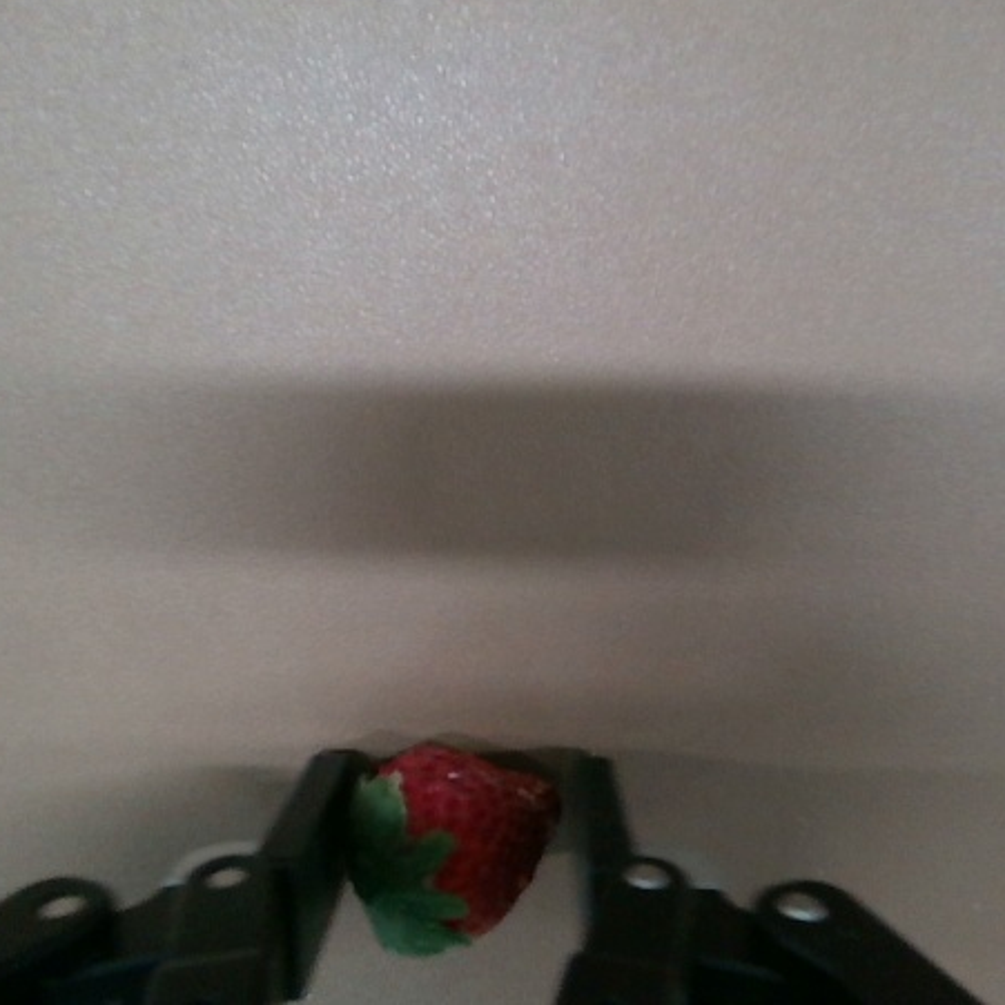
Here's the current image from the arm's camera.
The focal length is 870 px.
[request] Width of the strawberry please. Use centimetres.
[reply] 3.1
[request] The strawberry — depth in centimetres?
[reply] 13.4
